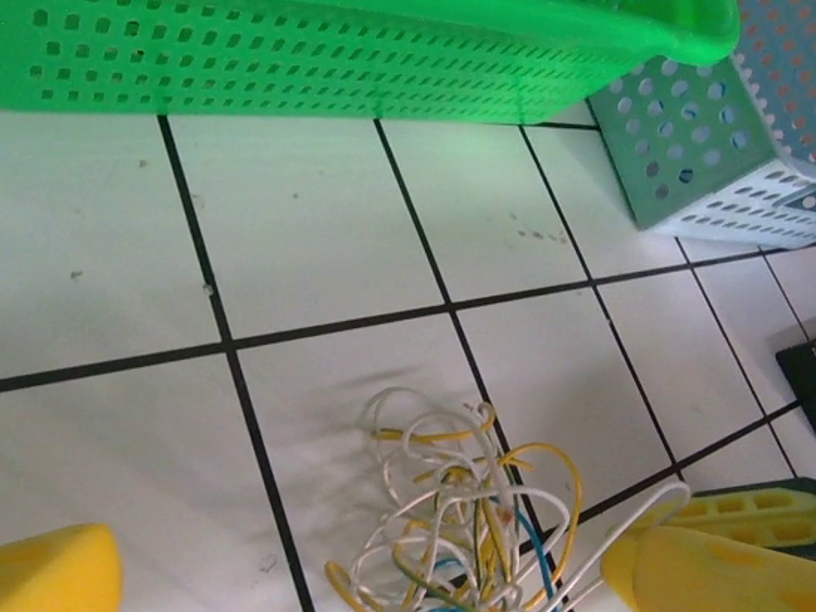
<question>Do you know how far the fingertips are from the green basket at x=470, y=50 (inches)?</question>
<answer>About 7.6 in.</answer>
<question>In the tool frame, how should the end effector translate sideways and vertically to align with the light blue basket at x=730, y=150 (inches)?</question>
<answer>7.1 in right, 1.1 in up.</answer>
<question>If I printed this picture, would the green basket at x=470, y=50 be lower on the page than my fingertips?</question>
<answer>No.</answer>
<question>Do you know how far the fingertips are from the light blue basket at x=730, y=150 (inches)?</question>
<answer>About 11.8 in.</answer>
